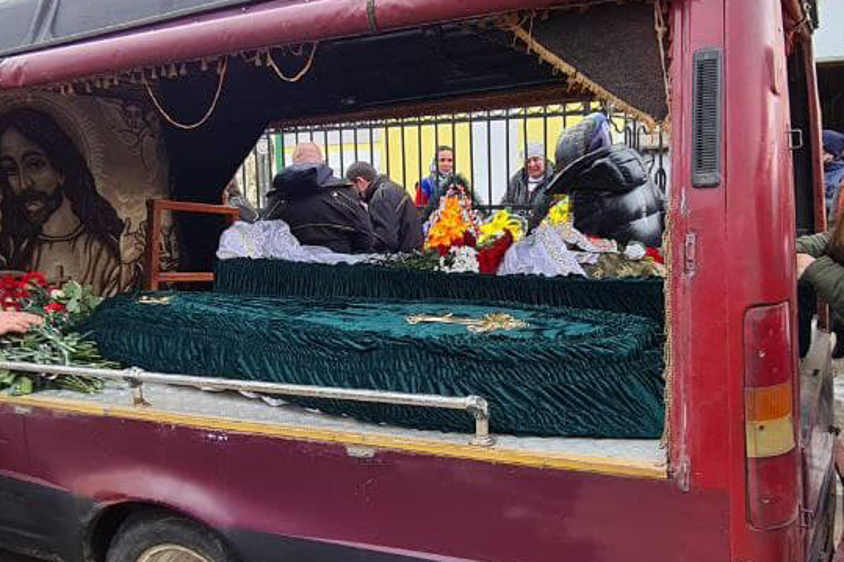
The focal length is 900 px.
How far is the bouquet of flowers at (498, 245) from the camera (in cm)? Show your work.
Endpoints: (516, 213), (478, 271)
Physical size ≈ 38.0 cm
Size in pixels = √((516 - 478)² + (271 - 213)²) = 69 px
Depth = focal length · physical size / size in pixels = 900 · 38.0 / 69 = 495.7 cm
